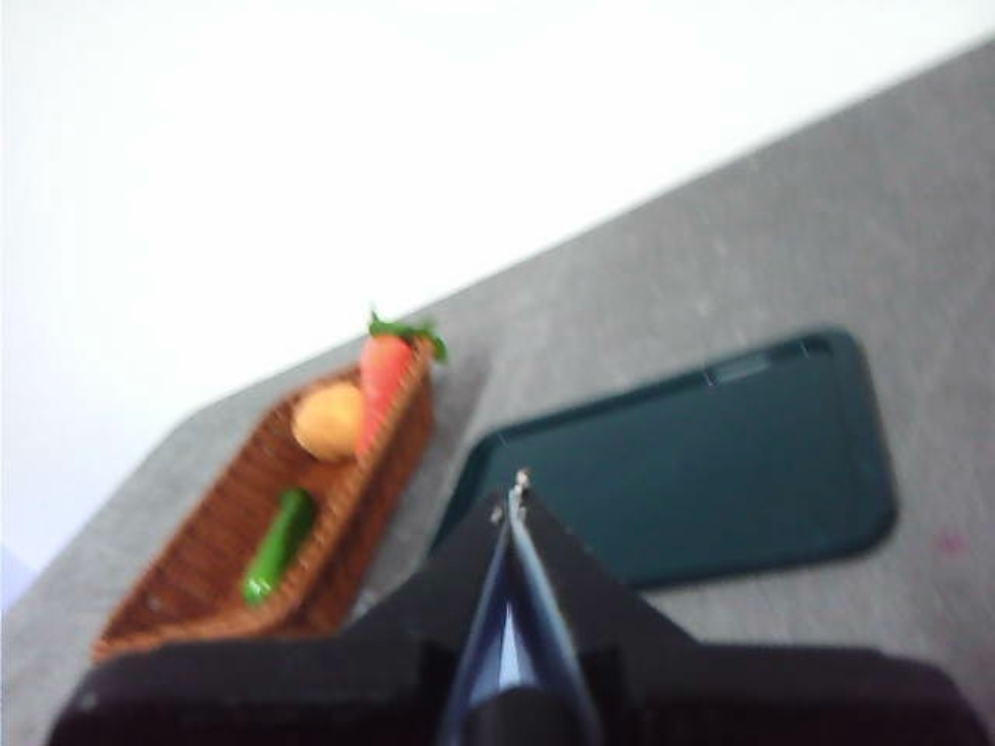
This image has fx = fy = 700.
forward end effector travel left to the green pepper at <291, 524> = 330 millimetres
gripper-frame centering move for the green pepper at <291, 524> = left by 158 millimetres, down by 216 millimetres
